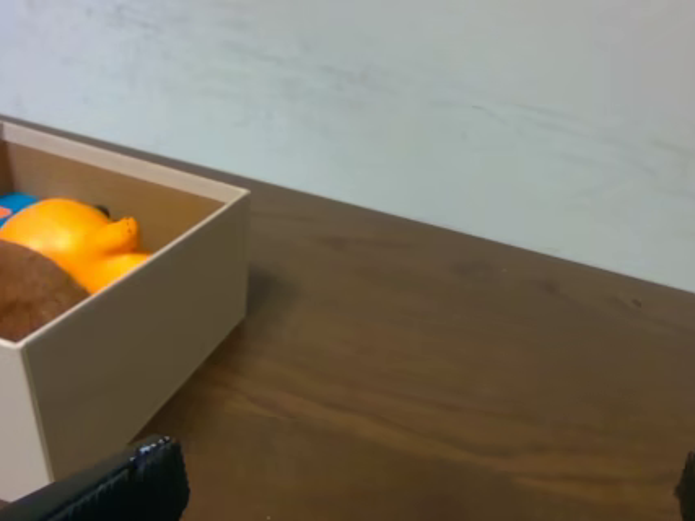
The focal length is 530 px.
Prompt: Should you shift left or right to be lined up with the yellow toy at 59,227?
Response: left

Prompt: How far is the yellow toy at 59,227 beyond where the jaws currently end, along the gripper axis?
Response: 9 in

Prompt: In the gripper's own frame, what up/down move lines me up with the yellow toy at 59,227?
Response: down 1 in

